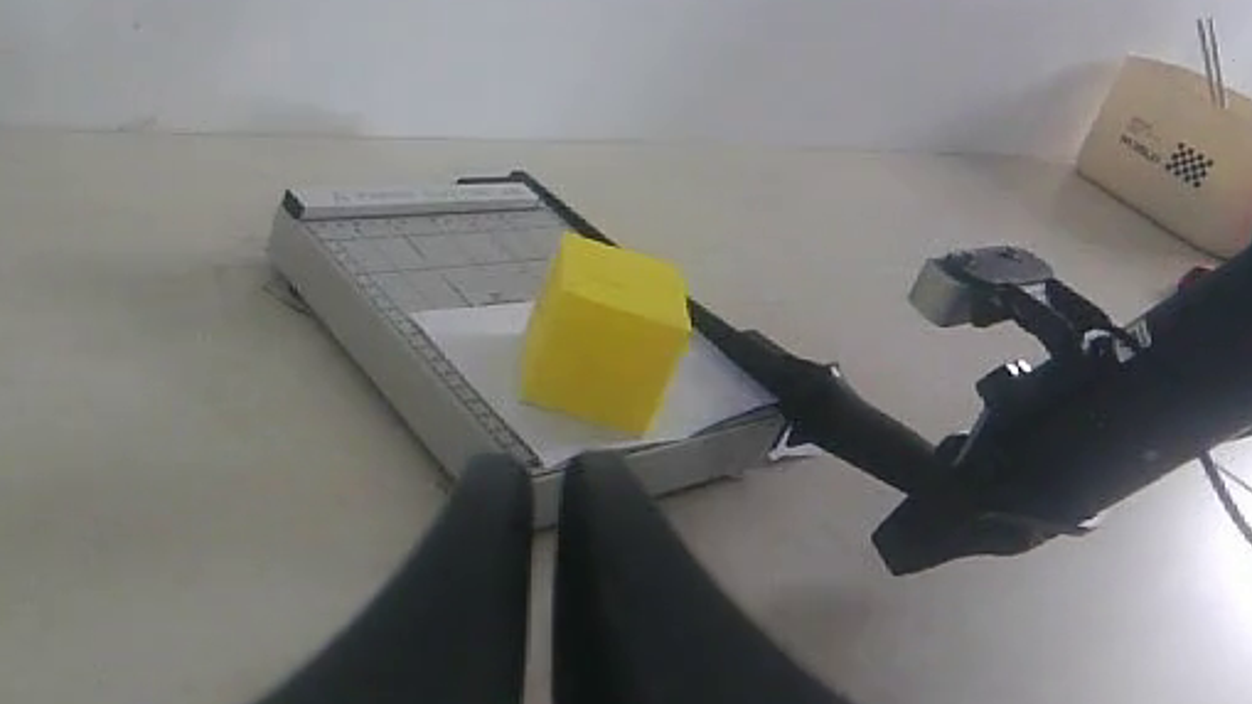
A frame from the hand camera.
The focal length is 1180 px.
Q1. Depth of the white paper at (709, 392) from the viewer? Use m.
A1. 0.586

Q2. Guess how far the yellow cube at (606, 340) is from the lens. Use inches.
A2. 20.3

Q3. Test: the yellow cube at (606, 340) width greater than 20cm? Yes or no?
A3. no

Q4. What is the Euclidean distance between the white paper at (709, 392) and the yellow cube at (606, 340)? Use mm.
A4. 94

